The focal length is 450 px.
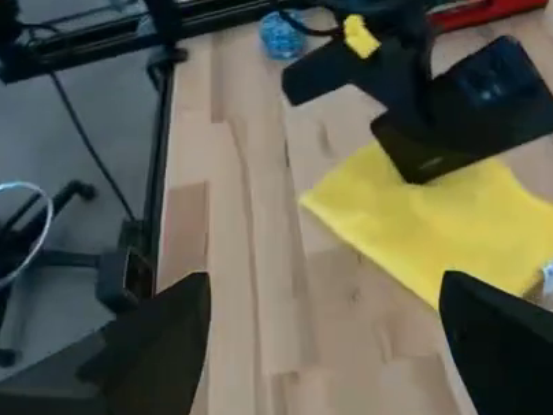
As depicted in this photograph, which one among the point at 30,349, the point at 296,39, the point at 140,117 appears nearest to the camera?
the point at 296,39

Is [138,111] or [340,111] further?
[138,111]

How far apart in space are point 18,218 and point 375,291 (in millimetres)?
1683

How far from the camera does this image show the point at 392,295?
358 mm

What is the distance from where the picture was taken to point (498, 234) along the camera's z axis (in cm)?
35.1

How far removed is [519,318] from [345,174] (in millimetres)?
373

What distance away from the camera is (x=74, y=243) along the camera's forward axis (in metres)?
1.67

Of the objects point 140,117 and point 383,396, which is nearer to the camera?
point 383,396

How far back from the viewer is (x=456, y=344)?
0.10 metres

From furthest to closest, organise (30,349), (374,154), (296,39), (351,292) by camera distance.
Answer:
1. (30,349)
2. (296,39)
3. (374,154)
4. (351,292)

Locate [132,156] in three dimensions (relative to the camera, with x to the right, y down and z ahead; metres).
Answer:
(-0.604, -0.212, 1.888)

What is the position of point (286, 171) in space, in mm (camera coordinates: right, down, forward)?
(11, -37, 468)

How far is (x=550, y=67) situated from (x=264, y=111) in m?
0.32

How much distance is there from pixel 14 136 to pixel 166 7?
1907 millimetres

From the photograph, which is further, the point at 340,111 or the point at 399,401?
the point at 340,111

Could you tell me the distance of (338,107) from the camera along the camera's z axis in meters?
0.51

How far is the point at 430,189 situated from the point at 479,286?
1.088ft

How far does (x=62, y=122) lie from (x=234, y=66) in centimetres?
185.0

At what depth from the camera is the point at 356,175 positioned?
44.0cm

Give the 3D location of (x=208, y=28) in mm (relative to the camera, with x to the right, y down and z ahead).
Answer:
(-101, -269, 675)

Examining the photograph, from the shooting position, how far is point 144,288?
38.8 centimetres

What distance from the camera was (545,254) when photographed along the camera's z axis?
0.32 m

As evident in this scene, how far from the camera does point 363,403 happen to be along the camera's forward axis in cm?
31.3
